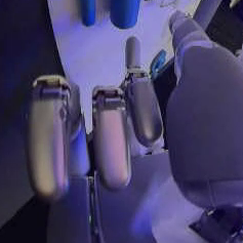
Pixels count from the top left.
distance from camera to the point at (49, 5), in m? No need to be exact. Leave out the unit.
0.09
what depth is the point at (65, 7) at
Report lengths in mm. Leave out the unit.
106
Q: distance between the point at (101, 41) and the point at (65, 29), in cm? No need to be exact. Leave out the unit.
6
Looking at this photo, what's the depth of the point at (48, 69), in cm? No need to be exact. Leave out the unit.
15
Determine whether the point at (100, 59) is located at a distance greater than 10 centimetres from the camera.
Yes
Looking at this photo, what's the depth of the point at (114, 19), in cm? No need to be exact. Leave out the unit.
13
